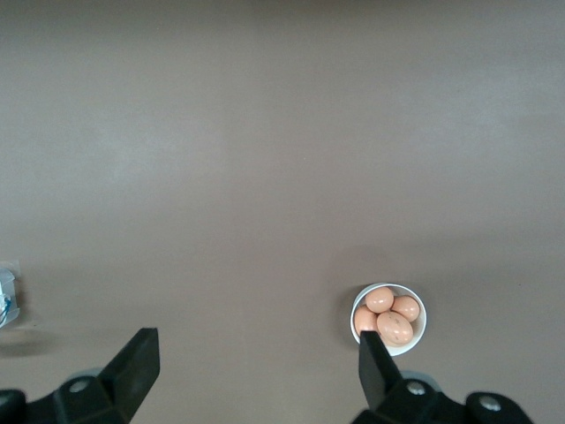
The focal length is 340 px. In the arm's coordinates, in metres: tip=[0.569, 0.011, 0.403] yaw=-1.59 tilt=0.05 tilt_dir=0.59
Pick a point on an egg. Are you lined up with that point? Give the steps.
Egg: at (380, 299)
Where the gripper would land: (282, 230)
Error right in the image ≈ 0.151 m
Error up in the image ≈ -0.106 m
Image right, in the arm's axes = (cos(yaw), sin(yaw)) = (cos(-1.59), sin(-1.59)) = (-0.019, -1.000)
Image up, in the arm's axes = (-sin(yaw), cos(yaw)) = (1.000, -0.019)
Move = error right × image right + error up × image up = 0.151 × (-0.019, -1.000) + (-0.106) × (1.000, -0.019) = (-0.109, -0.149) m
Target = tip + move = (0.569, 0.011) + (-0.109, -0.149) = (0.460, -0.138) m
Length of the move = √((-0.109)² + (-0.149)²) = 0.185 m
Lined up (within 0.02 m)? 0.185 ≥ 0.02, so no
